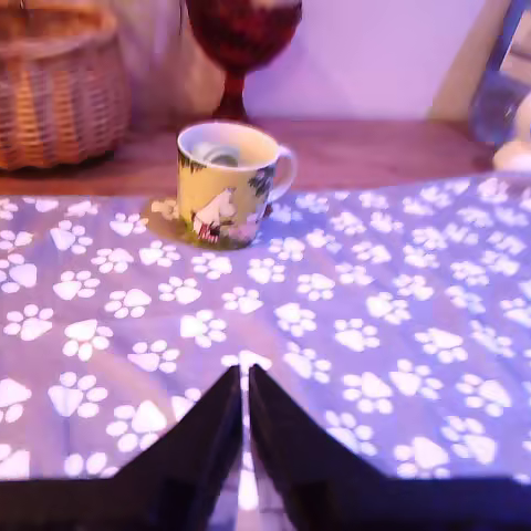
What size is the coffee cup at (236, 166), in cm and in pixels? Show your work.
Real size ≈ 10.2 cm
Edge pixels: (235, 241), (237, 123)
Size in the image = √((237 - 235)² + (241 - 123)²) = 118 px
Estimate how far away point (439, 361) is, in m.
0.342
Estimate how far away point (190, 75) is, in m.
0.623
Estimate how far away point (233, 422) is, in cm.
10.0
